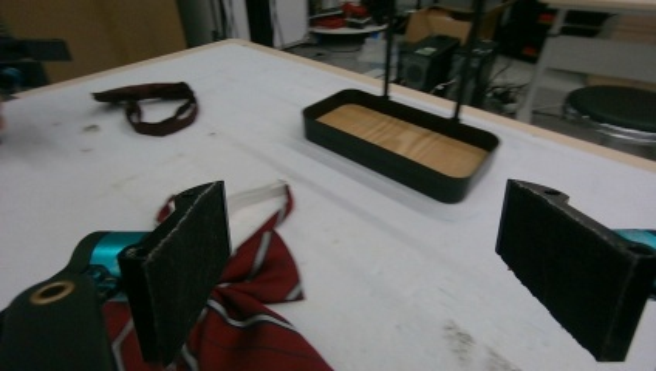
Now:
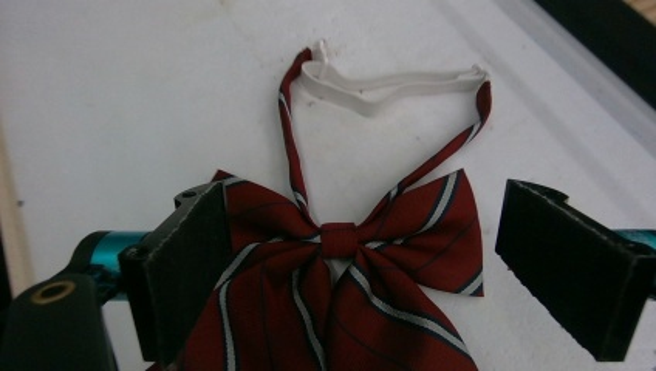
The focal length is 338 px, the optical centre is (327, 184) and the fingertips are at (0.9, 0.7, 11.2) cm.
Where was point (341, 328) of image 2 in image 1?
[209, 343]
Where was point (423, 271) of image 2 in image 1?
[259, 292]
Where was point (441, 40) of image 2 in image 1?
[261, 173]
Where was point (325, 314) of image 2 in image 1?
[196, 337]
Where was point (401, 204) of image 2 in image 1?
[236, 258]
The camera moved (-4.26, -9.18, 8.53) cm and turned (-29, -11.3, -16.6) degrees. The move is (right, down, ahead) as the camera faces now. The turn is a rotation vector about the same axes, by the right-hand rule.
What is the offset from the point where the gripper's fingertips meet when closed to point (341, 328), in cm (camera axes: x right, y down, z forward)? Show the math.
In image 1: (209, 343)
Lens distortion: small
Without the rotation = (209, 343) rotated by (29, 11.3, 16.6) degrees = (274, 135)
Shift in y = 135 - 328 = -193 px
Pixels from centre = 135 - 184 = -49 px
Depth = (focal length * move down - pixels from centre * move ahead) / shift = (338 * (-9.18) - (-49) * 8.53) / (-193) = (-3102.84 - (-417.97)) / (-193) = -2684.87 / (-193) = 13.9 cm
Right of the camera = (x - centre x) * depth / focal length = (341 - 327) * 13.9 / 338 = 0.6 cm
Down from the camera = (y - centre y) * depth / focal length = (328 - 184) * 13.9 / 338 = 5.9 cm
Offset = (right, down, depth) - fingertips = (0.6, 5.9, 13.9) - (0.9, 0.7, 11.2) = (-0.3, 5.2, 2.7) cm
Would the fingertips close on that exact spot? no
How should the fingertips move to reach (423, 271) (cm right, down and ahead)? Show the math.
In image 1: (259, 292)
Lens distortion: small
Without the rotation = (259, 292) rotated by (29, 11.3, 16.6) degrees = (326, 105)
Shift in y = 105 - 271 = -166 px
Pixels from centre = 105 - 184 = -79 px
Depth = (focal length * move down - pixels from centre * move ahead) / shift = (338 * (-9.18) - (-79) * 8.53) / (-166) = (-3102.84 - (-673.87)) / (-166) = -2428.97 / (-166) = 14.6 cm
Right of the camera = (x - centre x) * depth / focal length = (423 - 327) * 14.6 / 338 = 4.1 cm
Down from the camera = (y - centre y) * depth / focal length = (271 - 184) * 14.6 / 338 = 3.8 cm
Offset = (right, down, depth) - fingertips = (4.1, 3.8, 14.6) - (0.9, 0.7, 11.2) = (3.2, 3.1, 3.4) cm
Would the fingertips close on that exact spot? no
